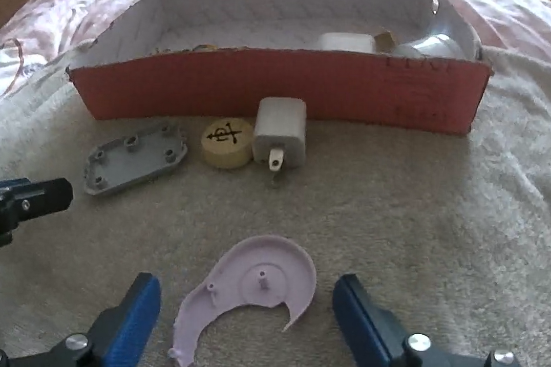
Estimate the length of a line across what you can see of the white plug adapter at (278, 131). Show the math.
Physical span ~ 2.5 cm
Opposite edges: (254, 131), (305, 133)
Apparent span = sqrt((305 - 254)**2 + (133 - 131)**2) = 51 px
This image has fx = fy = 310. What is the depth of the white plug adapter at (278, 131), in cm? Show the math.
Depth = focal length * physical span / apparent span = 310 * 2.5 / 51 = 15.2 cm
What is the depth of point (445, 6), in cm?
18.0
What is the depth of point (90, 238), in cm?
15.5
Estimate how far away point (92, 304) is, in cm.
13.1
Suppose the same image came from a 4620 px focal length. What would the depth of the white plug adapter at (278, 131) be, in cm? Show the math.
Depth = focal length * physical span / apparent span = 4620 * 2.5 / 51 = 226.5 cm
